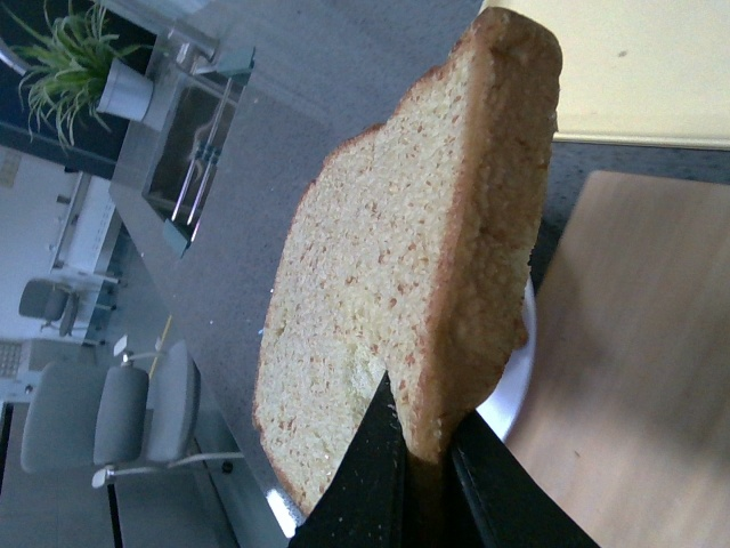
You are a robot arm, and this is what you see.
Question: Guess how far the point at (x=375, y=323) is from the lens. In cm, please.
Answer: Approximately 10.3 centimetres.

Question: What is the direct line distance between the point at (x=516, y=174) and the point at (x=423, y=389) in cm?
Answer: The distance is about 3.8 centimetres.

Question: How far is the point at (x=676, y=466) away from the point at (x=375, y=323) in cm?
Answer: My estimate is 15.4 centimetres.

Question: What's the z-distance of the point at (x=418, y=440) from the camera in cm?
Answer: 7.3 centimetres or so.

